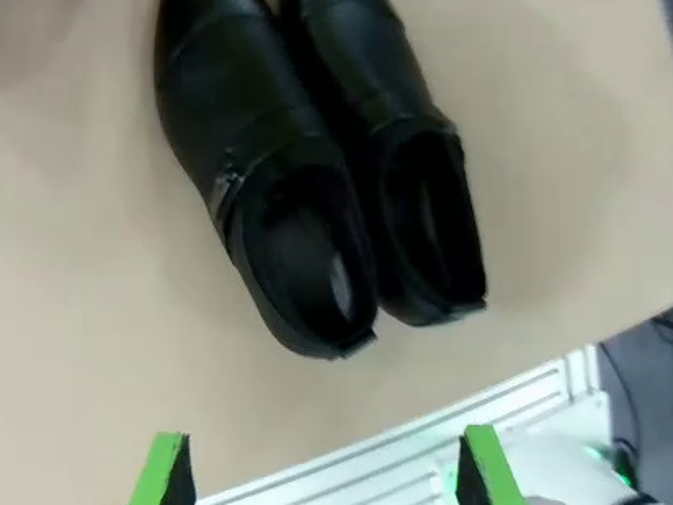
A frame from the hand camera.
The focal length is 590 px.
Query: Pick the farther one: the spot at (657, 87) or the spot at (226, 28).
Result: the spot at (657, 87)
Query: Range to the spot at (90, 20), in cm?
Result: 34.9 cm
Query: Tell me the distance between the camera and the spot at (404, 49). (in cm)
Result: 36.3 cm
Query: how far away is the spot at (40, 125) from the spot at (404, 49)
(in cm)
Result: 23.9 cm
Query: If I'm looking through this camera, how far away is the spot at (40, 125), in cm?
Result: 34.6 cm
